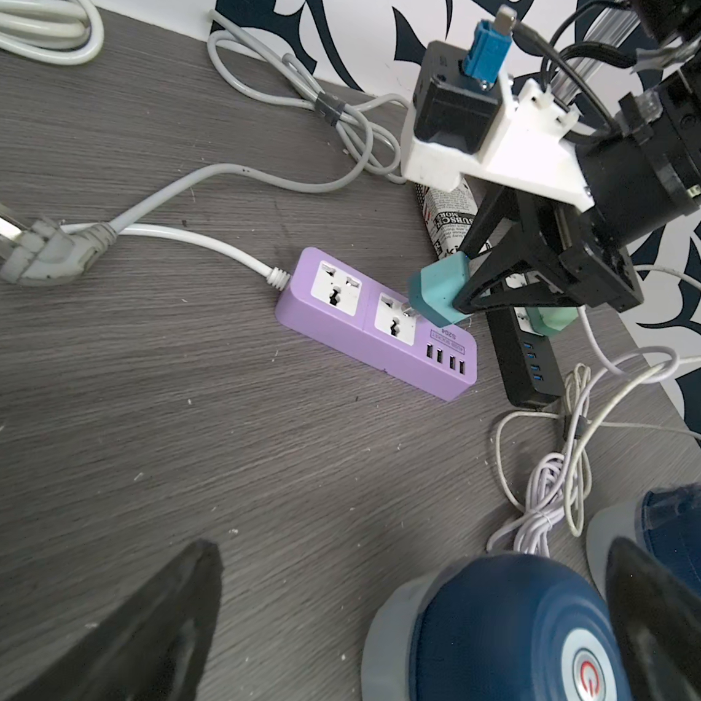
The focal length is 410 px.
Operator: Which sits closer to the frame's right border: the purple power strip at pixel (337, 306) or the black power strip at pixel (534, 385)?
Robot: The black power strip
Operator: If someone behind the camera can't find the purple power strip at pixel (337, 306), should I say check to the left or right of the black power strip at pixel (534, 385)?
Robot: Left
